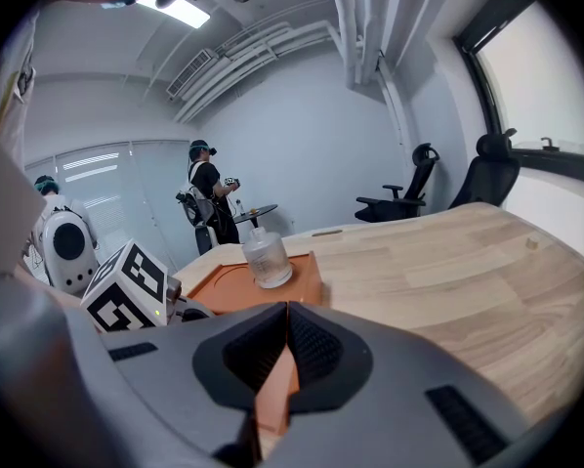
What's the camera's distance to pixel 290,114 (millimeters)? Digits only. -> 1669
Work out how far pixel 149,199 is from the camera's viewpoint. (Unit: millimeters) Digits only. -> 1504
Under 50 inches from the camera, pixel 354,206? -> nope
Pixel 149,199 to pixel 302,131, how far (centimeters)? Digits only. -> 229.5
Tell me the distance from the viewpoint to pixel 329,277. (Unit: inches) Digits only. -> 12.7
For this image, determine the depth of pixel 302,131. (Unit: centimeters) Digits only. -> 172.9
